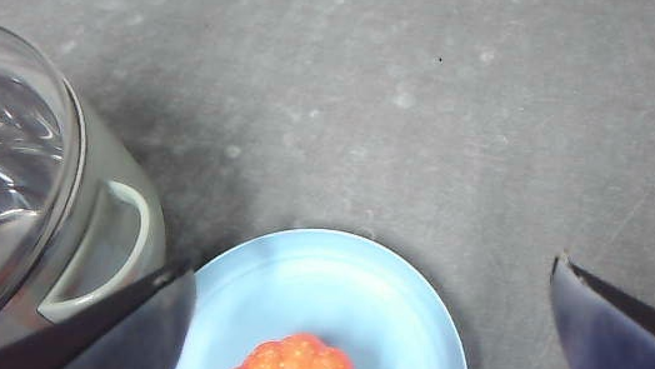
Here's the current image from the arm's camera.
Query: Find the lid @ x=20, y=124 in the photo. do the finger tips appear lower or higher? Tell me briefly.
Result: In the photo, the finger tips appear lower than the lid @ x=20, y=124.
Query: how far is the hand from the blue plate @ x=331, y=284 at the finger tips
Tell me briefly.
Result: 251mm from the fingertips.
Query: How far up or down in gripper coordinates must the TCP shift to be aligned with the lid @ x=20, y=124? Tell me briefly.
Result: Move 39mm down.
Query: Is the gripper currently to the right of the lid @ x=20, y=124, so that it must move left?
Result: Yep
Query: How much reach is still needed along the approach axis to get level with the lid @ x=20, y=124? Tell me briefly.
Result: 243mm more.
